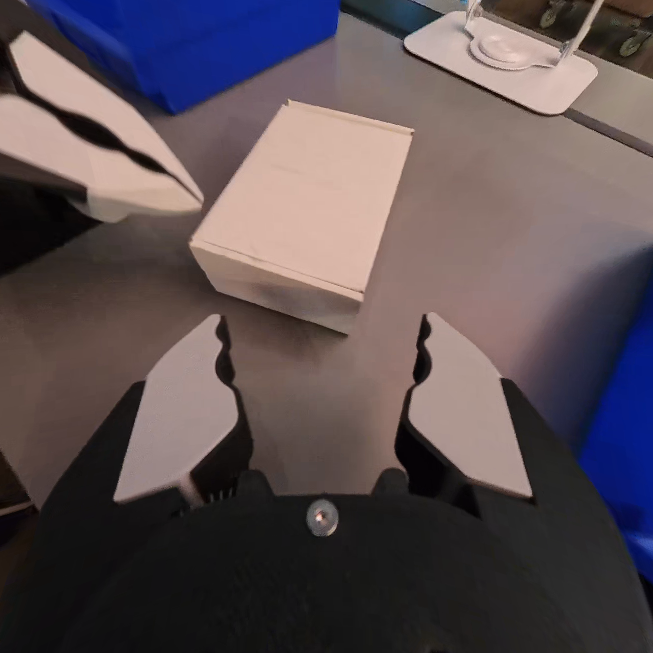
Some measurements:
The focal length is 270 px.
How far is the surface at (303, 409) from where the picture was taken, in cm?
17.4
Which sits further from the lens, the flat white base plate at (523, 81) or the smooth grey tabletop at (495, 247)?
flat white base plate
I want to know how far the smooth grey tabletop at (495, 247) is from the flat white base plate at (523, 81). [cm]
27.8
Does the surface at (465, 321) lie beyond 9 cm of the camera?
Yes.
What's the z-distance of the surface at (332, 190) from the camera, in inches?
7.0
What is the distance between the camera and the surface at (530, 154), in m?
0.291
